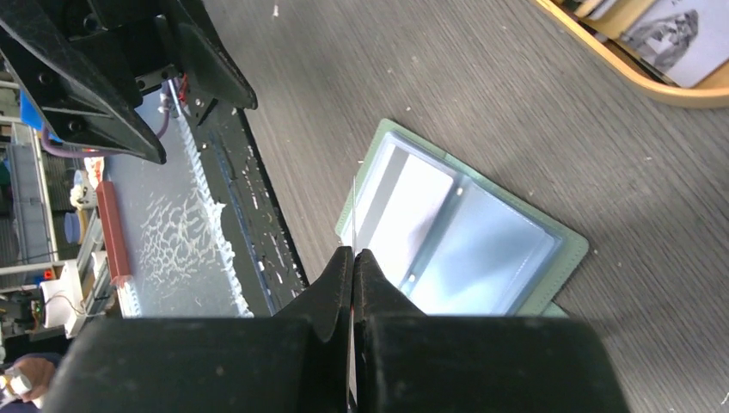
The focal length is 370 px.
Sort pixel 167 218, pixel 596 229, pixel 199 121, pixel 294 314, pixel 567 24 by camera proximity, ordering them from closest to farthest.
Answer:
pixel 294 314 → pixel 567 24 → pixel 596 229 → pixel 199 121 → pixel 167 218

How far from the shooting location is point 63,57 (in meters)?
0.190

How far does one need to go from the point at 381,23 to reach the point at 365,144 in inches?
3.57

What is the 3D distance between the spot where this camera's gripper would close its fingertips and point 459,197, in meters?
0.109

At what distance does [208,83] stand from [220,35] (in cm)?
22.3

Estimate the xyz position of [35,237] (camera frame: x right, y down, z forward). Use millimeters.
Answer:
(-2804, 231, 3177)

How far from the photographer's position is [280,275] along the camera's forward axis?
15.03 inches

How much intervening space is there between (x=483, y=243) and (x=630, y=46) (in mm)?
119

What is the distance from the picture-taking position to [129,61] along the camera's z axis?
250 mm

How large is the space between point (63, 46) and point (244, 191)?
0.786ft

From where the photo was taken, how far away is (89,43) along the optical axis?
22.4cm

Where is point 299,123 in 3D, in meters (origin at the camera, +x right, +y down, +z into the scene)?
(-0.057, -0.082, 0.349)

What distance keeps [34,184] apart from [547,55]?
4383 millimetres

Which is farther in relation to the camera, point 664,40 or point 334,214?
point 334,214

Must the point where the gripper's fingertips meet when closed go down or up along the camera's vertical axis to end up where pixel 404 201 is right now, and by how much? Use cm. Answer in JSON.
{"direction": "up", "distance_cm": 2.4}

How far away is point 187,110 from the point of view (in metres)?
0.495

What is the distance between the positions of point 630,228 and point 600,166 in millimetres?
34

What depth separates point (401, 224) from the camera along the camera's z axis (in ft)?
0.850

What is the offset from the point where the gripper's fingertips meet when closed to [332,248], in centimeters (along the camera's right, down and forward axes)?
(-2.1, 1.4, 17.7)

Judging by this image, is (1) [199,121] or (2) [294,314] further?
(1) [199,121]

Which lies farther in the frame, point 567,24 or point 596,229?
point 596,229

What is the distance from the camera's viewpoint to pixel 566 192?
20.0cm

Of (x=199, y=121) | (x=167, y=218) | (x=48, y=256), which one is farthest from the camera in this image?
(x=48, y=256)

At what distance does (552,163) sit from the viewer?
204 millimetres

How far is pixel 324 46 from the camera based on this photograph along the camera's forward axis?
321mm

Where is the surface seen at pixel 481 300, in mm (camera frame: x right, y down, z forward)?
(73, 53, 222)

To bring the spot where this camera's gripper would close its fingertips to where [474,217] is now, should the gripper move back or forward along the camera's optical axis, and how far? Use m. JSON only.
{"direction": "forward", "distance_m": 0.076}
